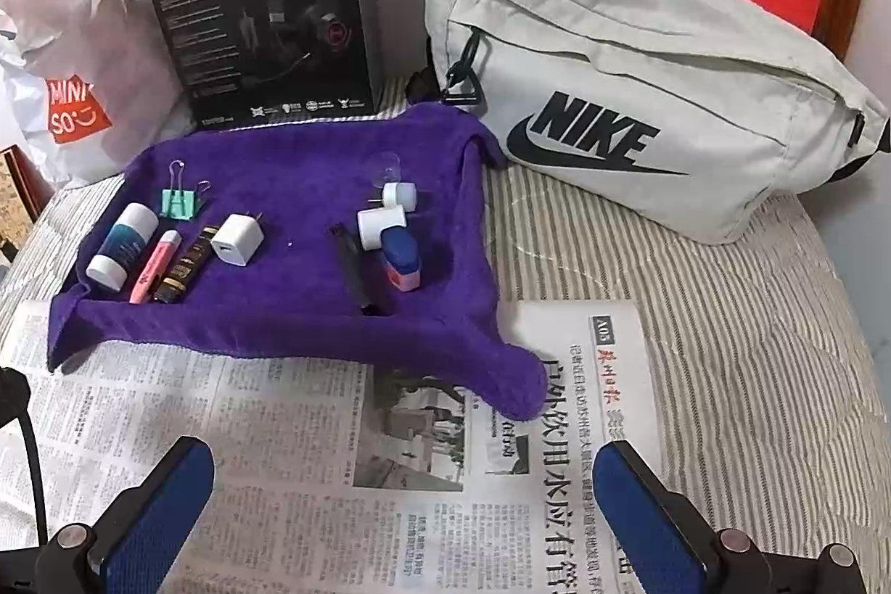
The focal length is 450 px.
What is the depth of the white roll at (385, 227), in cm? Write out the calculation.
Physical size: about 3.2 cm
Edges: (358, 231), (406, 224)
Apparent size = sqrt((406 - 358)^2 + (231 - 224)^2) = 49 px
Distance from the camera = focal length * physical size / apparent size = 450 * 3.2 / 49 = 29.4 cm
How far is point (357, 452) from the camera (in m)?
0.24
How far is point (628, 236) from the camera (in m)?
0.32
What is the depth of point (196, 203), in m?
0.36
